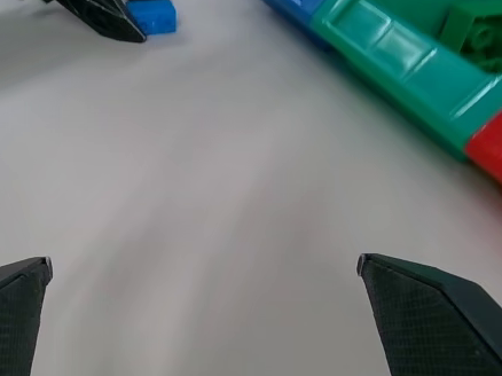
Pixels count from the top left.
Query: What width must the gripper clear to close on the blue block near <155, 16>? (Unit: centimeters)
Result: About 2.7 centimeters
Query: How far from the camera would you say the blue block near <155, 16> is? (Unit: centimeters)
Result: About 29.2 centimeters
